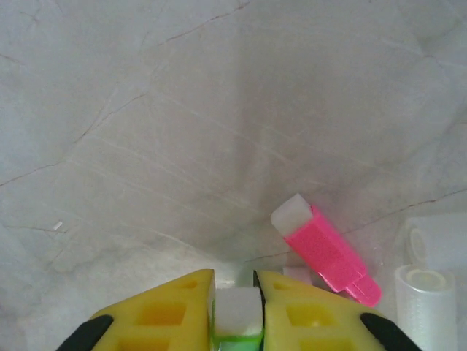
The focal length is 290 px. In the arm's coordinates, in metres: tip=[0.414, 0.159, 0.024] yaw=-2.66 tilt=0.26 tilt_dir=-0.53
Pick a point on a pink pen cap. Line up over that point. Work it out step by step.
Pink pen cap: at (325, 252)
Spot straight below the gripper: (238, 269)
Error right in the image ~ 0.028 m
Error up in the image ~ 0.014 m
Image right, in the arm's axes = (cos(yaw), sin(yaw)) = (cos(-2.66), sin(-2.66)) = (-0.886, -0.463)
Image up, in the arm's axes = (-sin(yaw), cos(yaw)) = (0.463, -0.886)
Move = error right * image right + error up * image up = 0.028 * (-0.886, -0.463) + 0.014 * (0.463, -0.886) = (-0.018, -0.025) m
New position = tip + move = (0.414, 0.159) + (-0.018, -0.025) = (0.396, 0.134) m
Distance to move = sqrt((-0.018)**2 + (-0.025)**2) = 0.031 m
Lined up before moving (within 0.02 m)? 0.031 >= 0.02, so no
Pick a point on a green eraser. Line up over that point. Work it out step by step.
Green eraser: at (236, 316)
Spot straight below the gripper: (238, 269)
Error right in the image ~ 0.004 m
Error up in the image ~ 0.007 m, after correcting for the viewing angle (in raw pixels, the point is below the landing spot)
Image right, in the arm's axes = (cos(yaw), sin(yaw)) = (cos(-2.66), sin(-2.66)) = (-0.886, -0.463)
Image up, in the arm's axes = (-sin(yaw), cos(yaw)) = (0.463, -0.886)
Move = error right * image right + error up * image up = 0.004 * (-0.886, -0.463) + 0.007 * (0.463, -0.886) = (0.000, -0.008) m
New position = tip + move = (0.414, 0.159) + (0.000, -0.008) = (0.414, 0.151) m
Distance to move = sqrt(0.000**2 + (-0.008)**2) = 0.008 m
Lined up before moving (within 0.02 m)? 0.008 < 0.02, so yes
